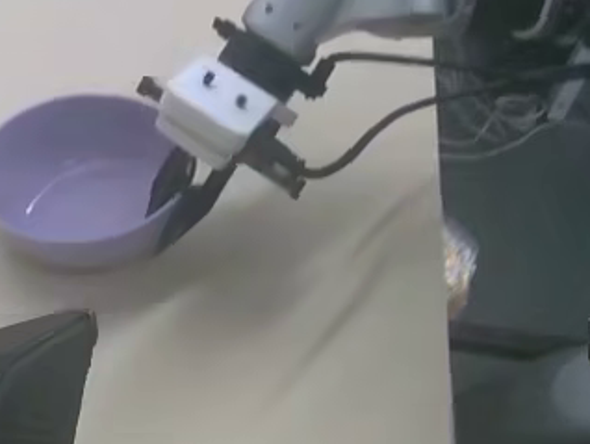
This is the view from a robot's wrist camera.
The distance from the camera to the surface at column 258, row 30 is 38.2 cm.
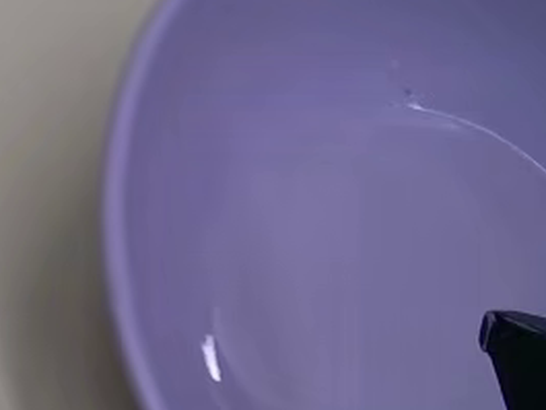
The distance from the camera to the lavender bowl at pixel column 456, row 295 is 17.1 cm.
